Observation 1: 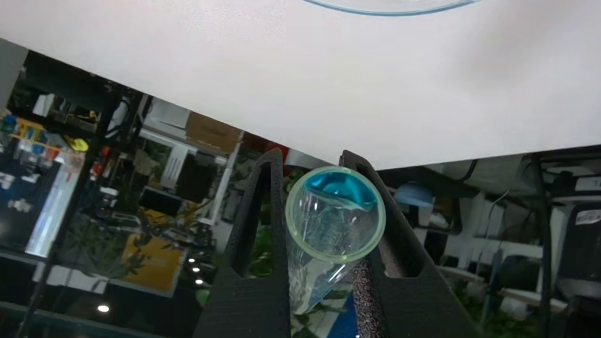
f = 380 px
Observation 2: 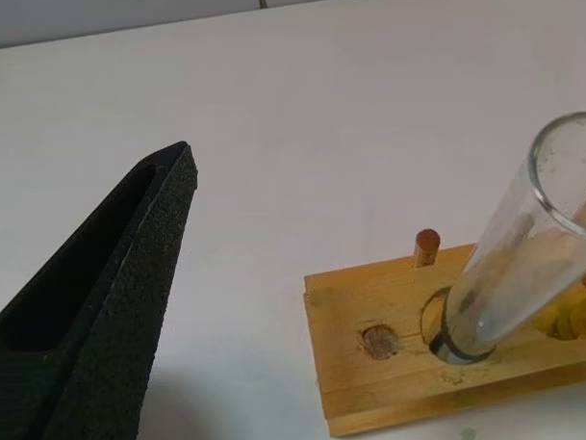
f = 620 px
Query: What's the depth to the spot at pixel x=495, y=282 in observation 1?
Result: Looks like 2.6 metres.
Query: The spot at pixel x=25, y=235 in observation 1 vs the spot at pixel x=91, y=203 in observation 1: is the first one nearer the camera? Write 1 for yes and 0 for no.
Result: 0
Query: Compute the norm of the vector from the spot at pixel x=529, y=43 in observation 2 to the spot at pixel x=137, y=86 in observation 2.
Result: Roughly 0.2 metres.
